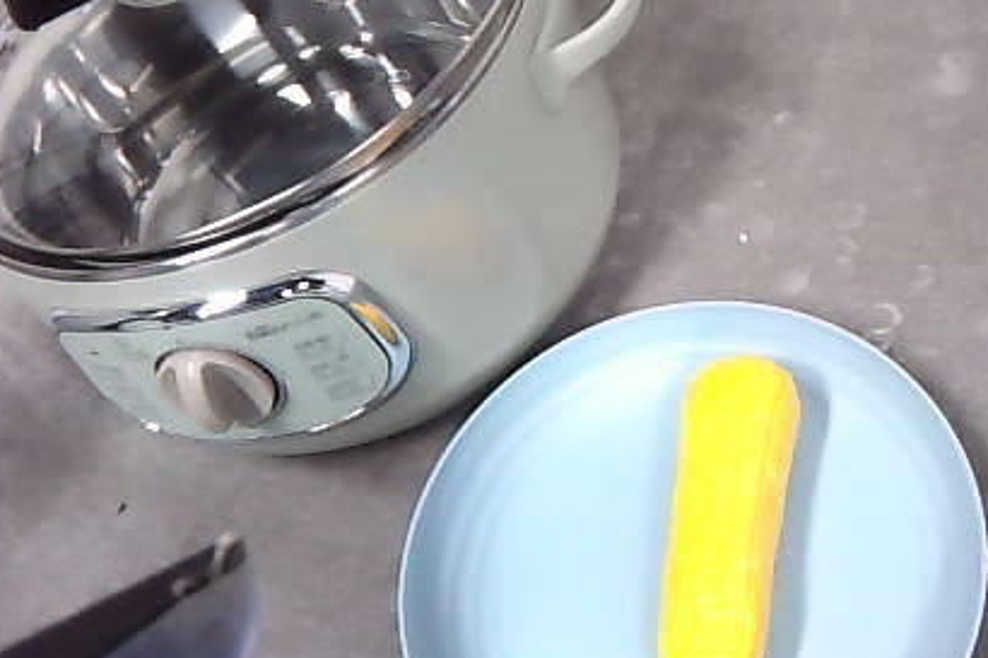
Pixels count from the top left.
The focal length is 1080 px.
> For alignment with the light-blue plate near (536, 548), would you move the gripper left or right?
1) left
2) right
1)
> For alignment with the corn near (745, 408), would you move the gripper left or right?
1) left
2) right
2)
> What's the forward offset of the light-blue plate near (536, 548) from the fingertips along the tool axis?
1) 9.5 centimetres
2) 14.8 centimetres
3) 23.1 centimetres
3)
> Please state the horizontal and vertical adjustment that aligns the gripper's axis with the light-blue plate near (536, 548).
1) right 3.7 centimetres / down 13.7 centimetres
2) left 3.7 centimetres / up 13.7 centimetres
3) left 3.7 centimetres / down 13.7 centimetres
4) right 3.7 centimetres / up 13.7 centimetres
3)
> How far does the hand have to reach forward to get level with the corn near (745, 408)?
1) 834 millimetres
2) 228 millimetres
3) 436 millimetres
2)
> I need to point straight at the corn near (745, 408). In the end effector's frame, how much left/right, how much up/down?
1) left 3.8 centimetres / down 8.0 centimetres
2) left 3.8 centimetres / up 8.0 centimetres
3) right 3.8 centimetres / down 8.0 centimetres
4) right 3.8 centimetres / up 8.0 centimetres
3)
